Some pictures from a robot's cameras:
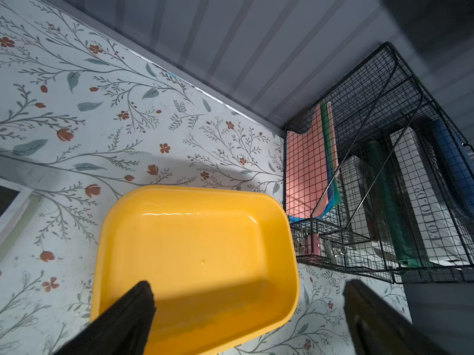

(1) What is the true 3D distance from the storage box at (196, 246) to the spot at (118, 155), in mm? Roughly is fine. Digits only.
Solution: 159
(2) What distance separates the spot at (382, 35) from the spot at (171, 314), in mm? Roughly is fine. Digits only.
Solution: 500
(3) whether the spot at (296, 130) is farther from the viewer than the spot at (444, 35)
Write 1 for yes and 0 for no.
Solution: 1
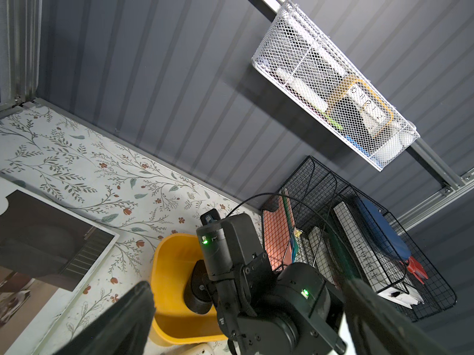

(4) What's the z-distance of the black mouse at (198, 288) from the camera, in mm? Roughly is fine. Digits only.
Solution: 366
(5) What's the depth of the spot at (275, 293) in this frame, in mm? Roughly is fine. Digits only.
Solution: 183
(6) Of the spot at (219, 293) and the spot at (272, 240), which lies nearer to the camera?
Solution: spot at (219, 293)
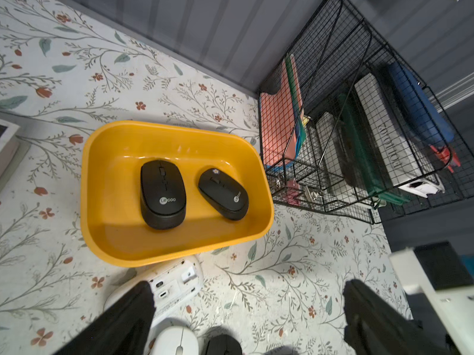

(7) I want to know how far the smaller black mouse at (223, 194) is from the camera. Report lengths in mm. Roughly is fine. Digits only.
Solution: 325
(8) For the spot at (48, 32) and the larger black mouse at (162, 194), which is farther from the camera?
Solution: spot at (48, 32)
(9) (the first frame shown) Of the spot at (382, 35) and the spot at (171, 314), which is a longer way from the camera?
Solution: spot at (382, 35)
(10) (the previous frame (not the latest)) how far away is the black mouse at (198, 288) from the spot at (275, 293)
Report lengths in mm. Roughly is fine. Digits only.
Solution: 229
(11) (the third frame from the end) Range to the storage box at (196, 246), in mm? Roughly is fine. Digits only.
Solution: 285
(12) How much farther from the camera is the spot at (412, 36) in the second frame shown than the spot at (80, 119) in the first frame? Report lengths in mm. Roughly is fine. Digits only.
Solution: 145
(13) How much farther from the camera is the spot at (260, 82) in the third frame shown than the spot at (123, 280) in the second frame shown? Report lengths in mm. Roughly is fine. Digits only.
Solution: 189
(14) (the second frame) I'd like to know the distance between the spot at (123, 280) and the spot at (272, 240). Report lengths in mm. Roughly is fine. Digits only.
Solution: 366
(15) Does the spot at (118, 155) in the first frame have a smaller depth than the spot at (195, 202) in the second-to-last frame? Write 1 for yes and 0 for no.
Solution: 1
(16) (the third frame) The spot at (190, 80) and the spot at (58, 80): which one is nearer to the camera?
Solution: spot at (58, 80)
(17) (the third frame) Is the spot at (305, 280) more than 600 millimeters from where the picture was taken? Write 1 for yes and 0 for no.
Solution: 0
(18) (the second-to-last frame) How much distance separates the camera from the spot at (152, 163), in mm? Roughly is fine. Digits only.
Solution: 568
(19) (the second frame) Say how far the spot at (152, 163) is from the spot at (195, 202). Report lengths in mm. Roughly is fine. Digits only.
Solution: 157
